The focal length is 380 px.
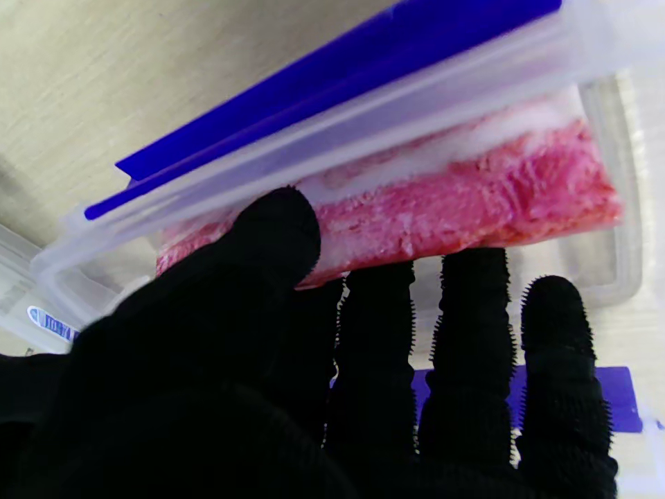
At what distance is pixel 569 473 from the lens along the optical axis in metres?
0.092

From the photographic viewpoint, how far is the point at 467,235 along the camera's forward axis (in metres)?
0.099

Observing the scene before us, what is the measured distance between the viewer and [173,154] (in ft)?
0.526

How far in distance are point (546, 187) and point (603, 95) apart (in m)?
0.045

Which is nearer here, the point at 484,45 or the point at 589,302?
the point at 484,45

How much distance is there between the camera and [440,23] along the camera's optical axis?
10.3 cm

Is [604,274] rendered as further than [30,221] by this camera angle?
No

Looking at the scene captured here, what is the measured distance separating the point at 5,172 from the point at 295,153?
0.189 meters

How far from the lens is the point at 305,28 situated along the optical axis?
116 millimetres

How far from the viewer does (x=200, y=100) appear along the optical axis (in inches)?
5.70

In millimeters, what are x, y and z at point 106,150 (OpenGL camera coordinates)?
(-105, 46, -176)

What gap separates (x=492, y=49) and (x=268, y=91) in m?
0.072

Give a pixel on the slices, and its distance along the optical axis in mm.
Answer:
[436, 202], 102 mm

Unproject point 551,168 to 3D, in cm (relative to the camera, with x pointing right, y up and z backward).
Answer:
(5.2, 1.9, -9.0)

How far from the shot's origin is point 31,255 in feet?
0.801

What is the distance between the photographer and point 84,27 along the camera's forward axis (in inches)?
5.49

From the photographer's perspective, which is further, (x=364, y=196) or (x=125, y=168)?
(x=125, y=168)
